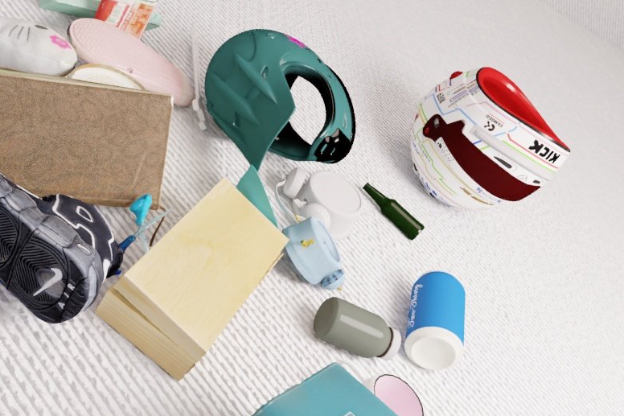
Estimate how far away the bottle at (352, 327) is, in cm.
96.7
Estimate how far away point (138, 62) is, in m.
1.09
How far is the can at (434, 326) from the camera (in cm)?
105.9
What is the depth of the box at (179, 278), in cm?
87.8
